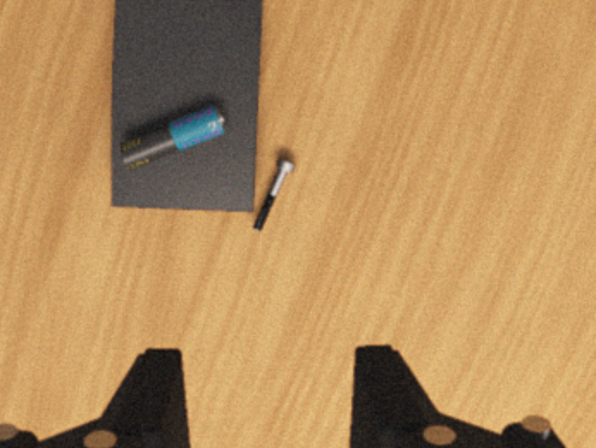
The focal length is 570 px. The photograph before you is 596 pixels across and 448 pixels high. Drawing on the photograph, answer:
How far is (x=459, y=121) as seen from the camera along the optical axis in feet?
1.02

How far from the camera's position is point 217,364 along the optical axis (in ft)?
1.11

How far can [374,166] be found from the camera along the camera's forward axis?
315mm

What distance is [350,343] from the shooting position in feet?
1.12

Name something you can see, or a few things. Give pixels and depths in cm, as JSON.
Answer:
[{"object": "bolt", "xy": [274, 190], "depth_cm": 30.5}, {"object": "battery", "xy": [173, 136], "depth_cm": 25.7}, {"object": "box", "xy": [183, 80], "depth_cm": 26.4}]

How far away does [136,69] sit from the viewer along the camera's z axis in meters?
0.26

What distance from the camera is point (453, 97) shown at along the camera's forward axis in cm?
30.8

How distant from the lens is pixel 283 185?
1.030ft

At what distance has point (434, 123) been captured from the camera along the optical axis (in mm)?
311
